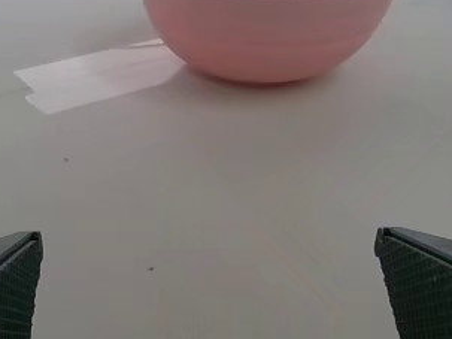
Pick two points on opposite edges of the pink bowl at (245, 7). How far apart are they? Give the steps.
Real size ≈ 12.0 cm
Edges: (146, 7), (387, 7)
Size in pixels = 387 − 146 = 241 px
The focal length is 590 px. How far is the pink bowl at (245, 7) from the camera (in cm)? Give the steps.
Distance = focal length × real size / size in pixels = 590 × 12.0 / 241 = 29.4 cm
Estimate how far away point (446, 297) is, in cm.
8.1
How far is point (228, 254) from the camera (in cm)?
20.0
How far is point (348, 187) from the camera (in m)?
0.232
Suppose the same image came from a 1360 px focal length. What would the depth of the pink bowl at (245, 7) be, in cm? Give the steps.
Distance = focal length × real size / size in pixels = 1360 × 12.0 / 241 = 67.7 cm
